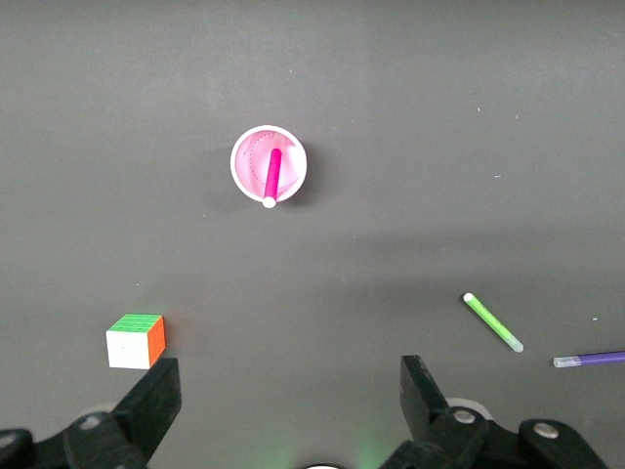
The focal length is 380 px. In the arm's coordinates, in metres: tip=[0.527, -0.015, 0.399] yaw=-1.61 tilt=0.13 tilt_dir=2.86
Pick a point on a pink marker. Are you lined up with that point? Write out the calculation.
Pink marker: at (270, 197)
Where the gripper would land: (317, 221)
Error right in the image ≈ -0.051 m
Error up in the image ≈ 0.048 m
Image right, in the arm's axes = (cos(yaw), sin(yaw)) = (cos(-1.61), sin(-1.61)) = (-0.039, -0.999)
Image up, in the arm's axes = (-sin(yaw), cos(yaw)) = (0.999, -0.039)
Move = error right * image right + error up * image up = -0.051 * (-0.039, -0.999) + 0.048 * (0.999, -0.039) = (0.050, 0.049) m
New position = tip + move = (0.527, -0.015) + (0.050, 0.049) = (0.577, 0.034) m
Distance to move = sqrt(0.050^2 + 0.049^2) = 0.070 m
Lined up (within 0.02 m)? 0.070 >= 0.02, so no
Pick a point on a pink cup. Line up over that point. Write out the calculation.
Pink cup: at (252, 171)
Where the gripper would land: (317, 221)
Error right in the image ≈ -0.091 m
Error up in the image ≈ 0.074 m
Image right, in the arm's axes = (cos(yaw), sin(yaw)) = (cos(-1.61), sin(-1.61)) = (-0.039, -0.999)
Image up, in the arm's axes = (-sin(yaw), cos(yaw)) = (0.999, -0.039)
Move = error right * image right + error up * image up = -0.091 * (-0.039, -0.999) + 0.074 * (0.999, -0.039) = (0.077, 0.088) m
New position = tip + move = (0.527, -0.015) + (0.077, 0.088) = (0.604, 0.073) m
Distance to move = sqrt(0.077^2 + 0.088^2) = 0.117 m
Lined up before moving (within 0.02 m)? 0.117 >= 0.02, so no
